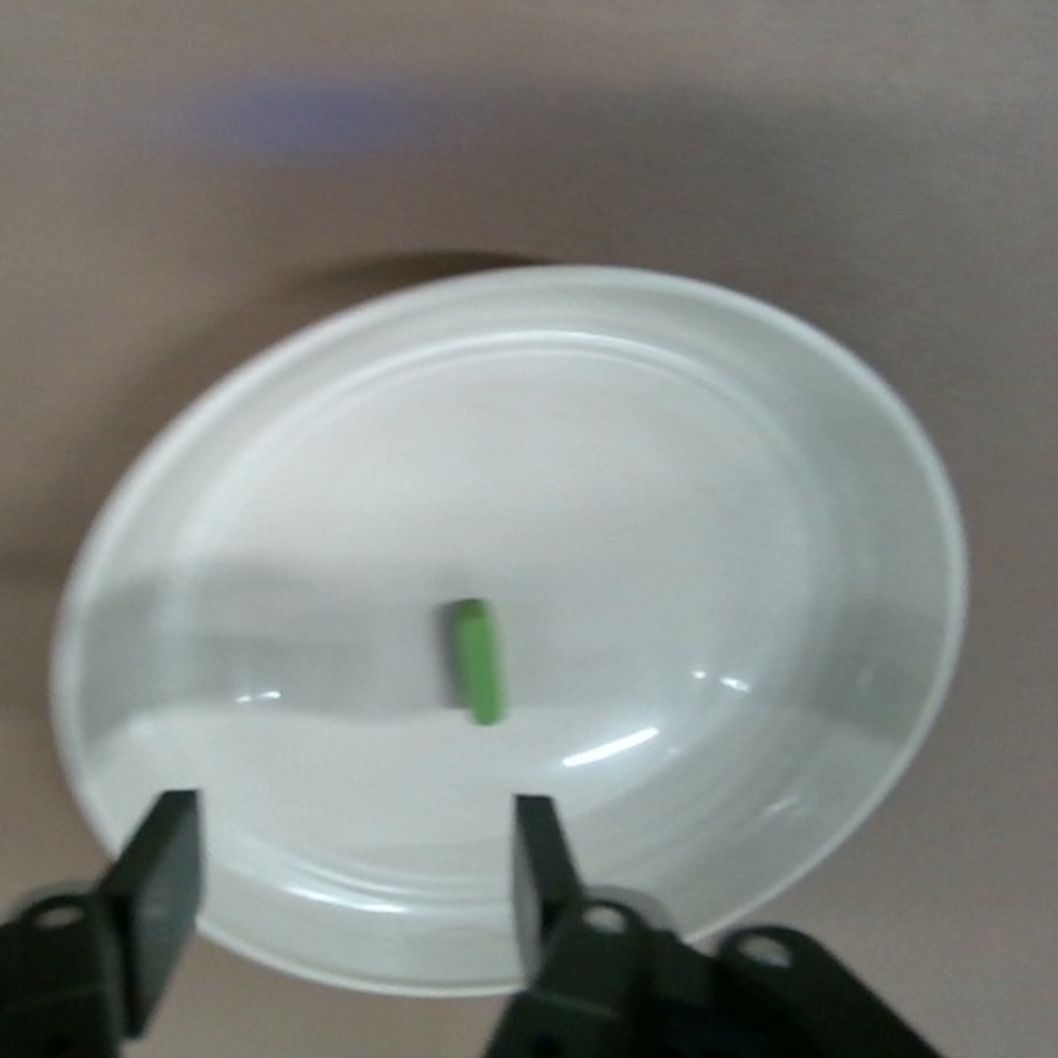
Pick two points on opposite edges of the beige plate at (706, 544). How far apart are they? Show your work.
Actual size ≈ 19.1 cm
Opposite edges: (62, 754), (952, 501)
Apparent size = √((952 − 62)² + (754 − 501)²) = 925 px
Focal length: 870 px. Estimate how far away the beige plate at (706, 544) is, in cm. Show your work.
Depth = focal length × actual size ÷ apparent size = 870 × 19.1 ÷ 925 = 18.0 cm
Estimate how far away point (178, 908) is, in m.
0.144
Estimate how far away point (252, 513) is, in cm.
17.8
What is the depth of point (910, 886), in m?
0.274
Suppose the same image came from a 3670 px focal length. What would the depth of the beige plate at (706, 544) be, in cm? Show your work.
Depth = focal length × actual size ÷ apparent size = 3670 × 19.1 ÷ 925 = 75.8 cm
